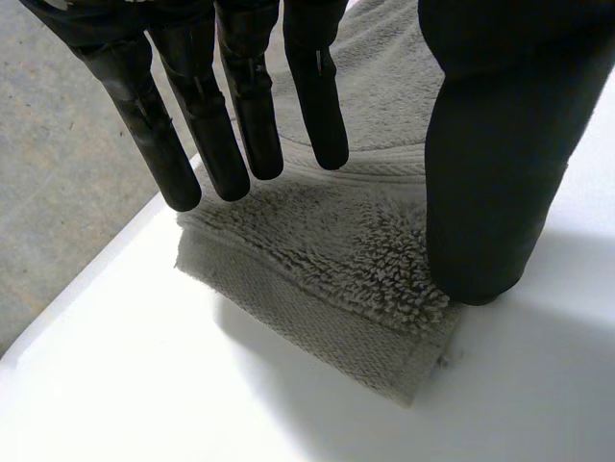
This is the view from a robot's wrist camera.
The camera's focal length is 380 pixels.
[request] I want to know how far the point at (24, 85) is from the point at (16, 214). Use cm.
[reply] 17.7 cm
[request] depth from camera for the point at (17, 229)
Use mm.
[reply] 528 mm
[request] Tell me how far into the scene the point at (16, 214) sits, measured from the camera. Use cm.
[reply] 52.5 cm
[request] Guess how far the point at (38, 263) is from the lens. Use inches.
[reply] 21.5 in
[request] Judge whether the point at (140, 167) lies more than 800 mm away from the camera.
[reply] no
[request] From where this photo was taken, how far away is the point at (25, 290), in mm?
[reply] 542 mm
